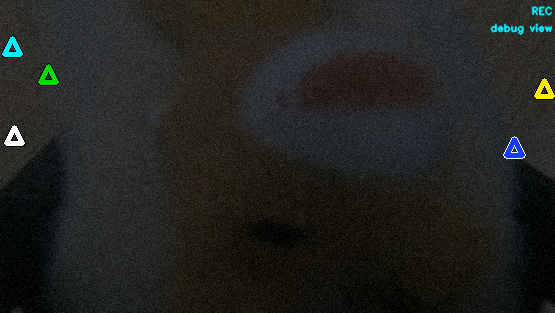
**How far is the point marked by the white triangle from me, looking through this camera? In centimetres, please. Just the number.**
10.4

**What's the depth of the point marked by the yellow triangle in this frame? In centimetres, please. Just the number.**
12.0

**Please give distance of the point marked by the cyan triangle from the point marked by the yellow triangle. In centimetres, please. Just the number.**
14.2

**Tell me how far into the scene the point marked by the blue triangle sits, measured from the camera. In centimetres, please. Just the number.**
11.5

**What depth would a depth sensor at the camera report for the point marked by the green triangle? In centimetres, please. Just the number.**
10.6

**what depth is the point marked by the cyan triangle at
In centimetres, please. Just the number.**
10.9

